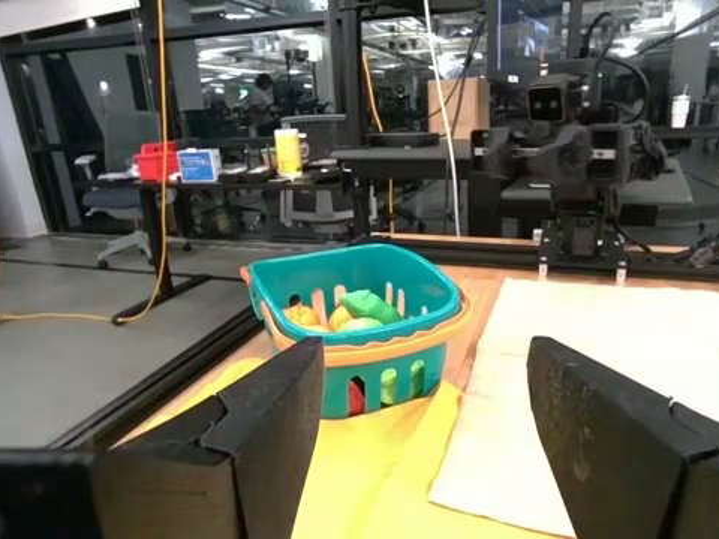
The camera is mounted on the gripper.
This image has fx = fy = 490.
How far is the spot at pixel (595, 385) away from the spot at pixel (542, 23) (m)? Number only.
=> 1.280
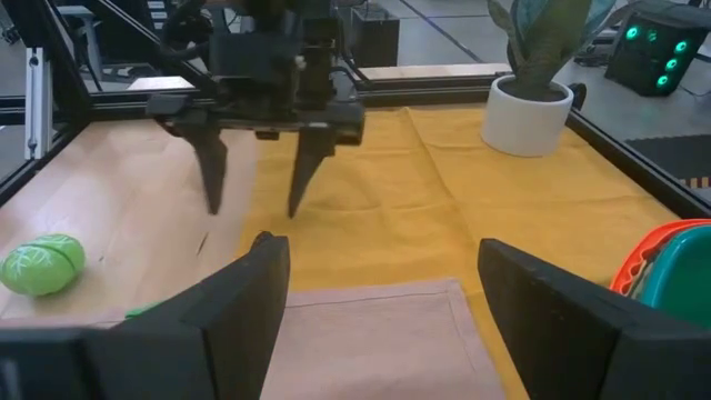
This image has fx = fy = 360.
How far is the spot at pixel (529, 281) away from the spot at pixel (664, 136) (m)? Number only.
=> 2.897
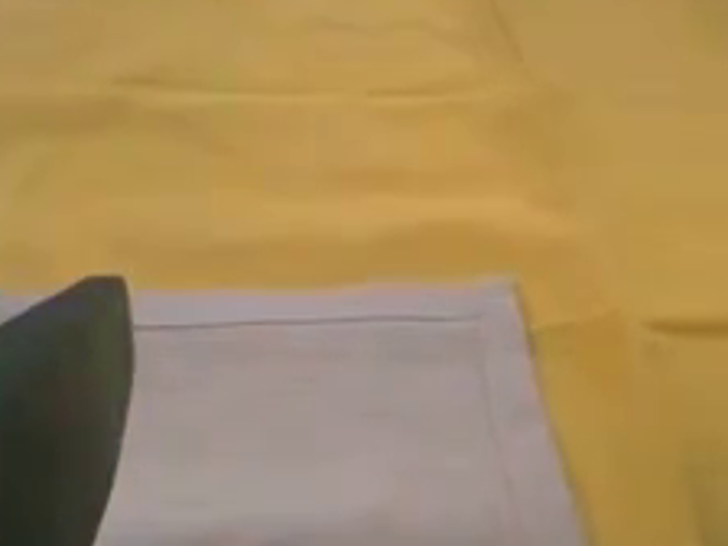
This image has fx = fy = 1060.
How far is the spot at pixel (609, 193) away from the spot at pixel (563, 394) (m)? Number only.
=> 0.089
